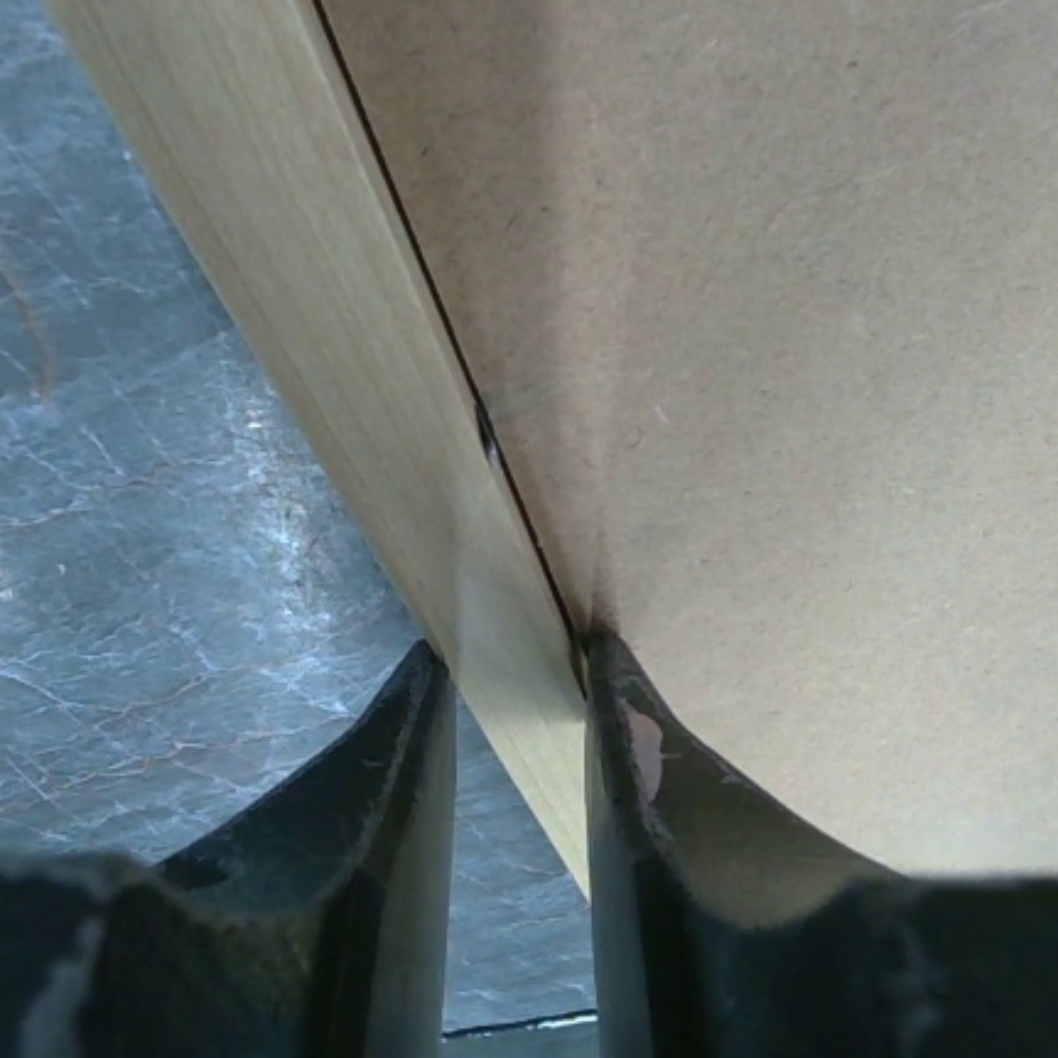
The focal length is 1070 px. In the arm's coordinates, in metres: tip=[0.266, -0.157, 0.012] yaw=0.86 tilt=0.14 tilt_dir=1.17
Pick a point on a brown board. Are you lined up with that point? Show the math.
Brown board: at (988, 256)
Where the gripper would land: (516, 639)
Error right in the image ≈ 0.049 m
Error up in the image ≈ 0.061 m
Image right, in the arm's axes = (cos(yaw), sin(yaw)) = (cos(0.86), sin(0.86)) = (0.652, 0.758)
Image up, in the arm's axes = (-sin(yaw), cos(yaw)) = (-0.758, 0.652)
Move = error right × image right + error up × image up = 0.049 × (0.652, 0.758) + 0.061 × (-0.758, 0.652) = (-0.014, 0.077) m
Goal = tip + move = (0.266, -0.157) + (-0.014, 0.077) = (0.252, -0.080) m
Distance to move = √((-0.014)² + 0.077²) = 0.078 m
Lined up (within 0.02 m)? 0.078 ≥ 0.02, so no
